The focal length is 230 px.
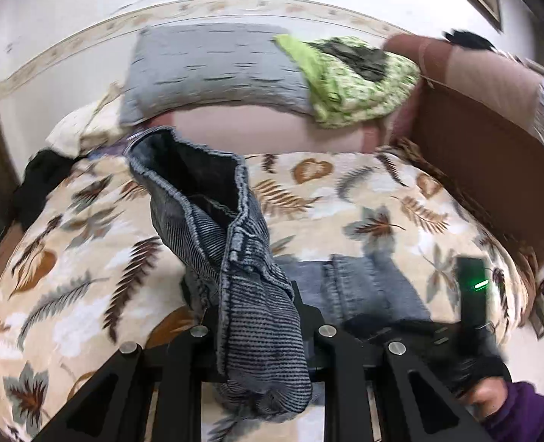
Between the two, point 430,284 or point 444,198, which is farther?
point 444,198

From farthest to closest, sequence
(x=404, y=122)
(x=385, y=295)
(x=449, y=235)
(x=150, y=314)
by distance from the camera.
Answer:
(x=404, y=122)
(x=449, y=235)
(x=385, y=295)
(x=150, y=314)

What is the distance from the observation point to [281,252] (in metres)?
0.407

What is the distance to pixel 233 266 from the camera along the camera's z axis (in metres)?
0.077

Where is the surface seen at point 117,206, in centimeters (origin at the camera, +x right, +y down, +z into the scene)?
(-37.6, -3.9, 47.7)

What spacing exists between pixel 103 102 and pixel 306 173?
708 mm

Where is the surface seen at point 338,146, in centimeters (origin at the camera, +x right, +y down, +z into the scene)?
(22.7, -25.3, 74.3)

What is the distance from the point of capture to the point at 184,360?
2.30 inches

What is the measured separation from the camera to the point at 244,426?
184 millimetres

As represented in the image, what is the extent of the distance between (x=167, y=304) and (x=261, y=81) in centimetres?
60.9

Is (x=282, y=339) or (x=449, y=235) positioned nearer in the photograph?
(x=282, y=339)

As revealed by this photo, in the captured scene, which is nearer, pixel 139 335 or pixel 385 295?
pixel 139 335

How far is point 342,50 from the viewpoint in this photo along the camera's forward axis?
0.626 metres

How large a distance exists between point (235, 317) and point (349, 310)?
28.1 cm

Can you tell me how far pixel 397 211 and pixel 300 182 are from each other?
0.257 m

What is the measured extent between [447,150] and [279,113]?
2.009ft

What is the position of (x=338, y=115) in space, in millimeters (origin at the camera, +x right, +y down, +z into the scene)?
(201, -315, 626)

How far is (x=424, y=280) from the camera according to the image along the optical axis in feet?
1.154

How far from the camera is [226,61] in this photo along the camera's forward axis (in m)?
0.556

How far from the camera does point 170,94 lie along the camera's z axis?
1.800 feet

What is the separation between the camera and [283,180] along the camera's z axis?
59.2 cm

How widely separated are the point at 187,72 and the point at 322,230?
0.557 metres

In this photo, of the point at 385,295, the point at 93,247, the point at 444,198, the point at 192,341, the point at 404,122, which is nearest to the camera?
the point at 192,341
